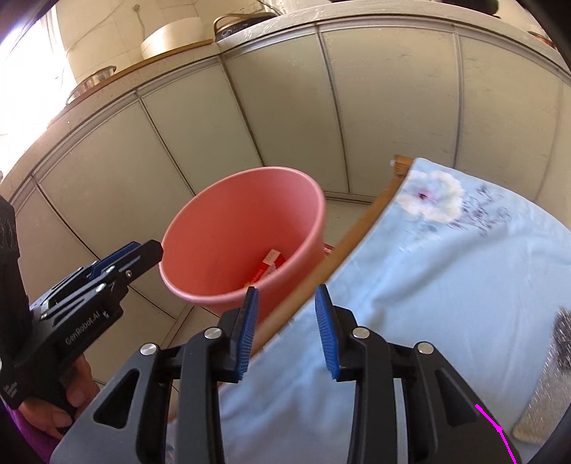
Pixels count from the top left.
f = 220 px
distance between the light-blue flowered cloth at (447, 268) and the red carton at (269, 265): 0.31 metres
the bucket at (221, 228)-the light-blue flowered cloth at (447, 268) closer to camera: the light-blue flowered cloth
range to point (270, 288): 0.19 metres
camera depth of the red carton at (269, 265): 0.41 metres
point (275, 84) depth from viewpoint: 0.63 metres
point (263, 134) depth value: 0.83 metres
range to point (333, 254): 0.20 metres
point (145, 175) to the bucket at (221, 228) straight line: 0.35 metres
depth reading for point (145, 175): 0.50 metres
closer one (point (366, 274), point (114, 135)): point (366, 274)
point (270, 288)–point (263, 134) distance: 0.79 metres
